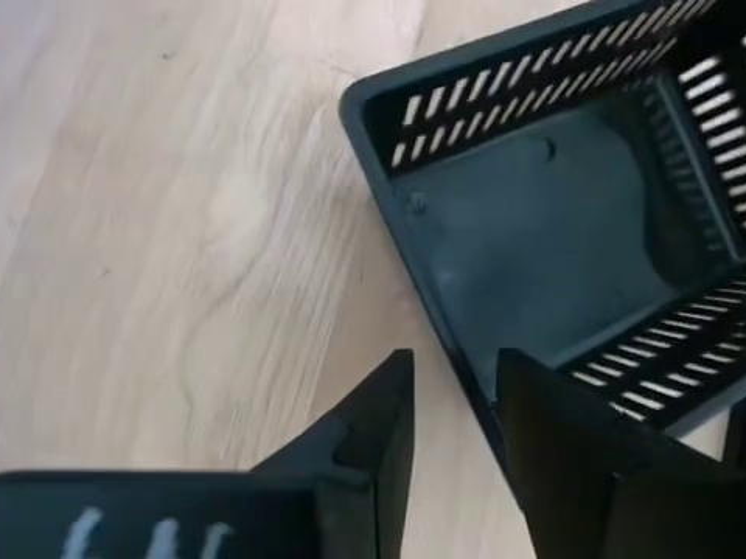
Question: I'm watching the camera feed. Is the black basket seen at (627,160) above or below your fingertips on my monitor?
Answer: above

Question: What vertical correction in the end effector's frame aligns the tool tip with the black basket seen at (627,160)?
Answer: 3.3 centimetres up

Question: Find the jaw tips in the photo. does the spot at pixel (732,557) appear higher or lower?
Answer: lower

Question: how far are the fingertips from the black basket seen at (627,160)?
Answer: 12.3 centimetres

